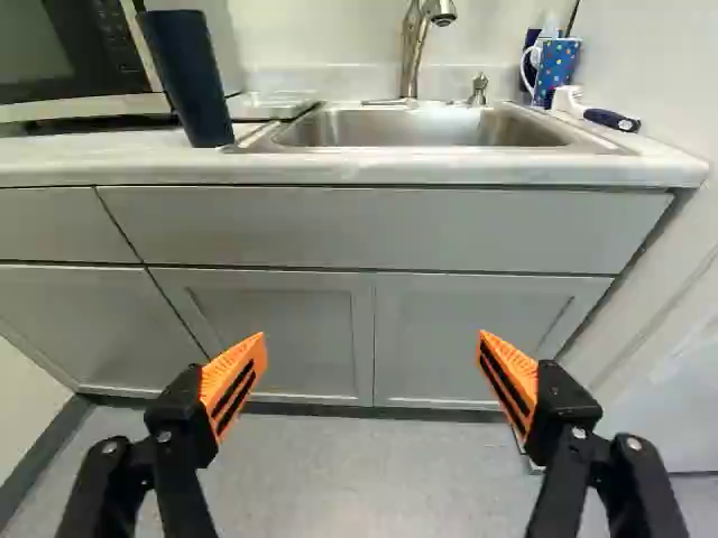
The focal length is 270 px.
If you stretched a string from the surface at (338,363) straight to the surface at (276,345), how long would it be? Give it in millimetres.
Roughly 164 mm in a straight line.
What's the spatial distance between the surface at (209,355) and the surface at (221,220)? Give it in millimetres.
Straight line: 419 mm.
Can you tell how far the surface at (209,355) is from the camera? Give it in millimetres.
710 mm or so.
How far away from the viewer does the surface at (661,397) sit? Give it in millimetres.
It's 476 mm away.
Is the surface at (221,220) nearer to the camera than the surface at (184,331), or the other way round?
The surface at (221,220), it seems.
how far is it the surface at (184,331) to the surface at (661,397)
Give it in millimetres.
About 1009 mm.
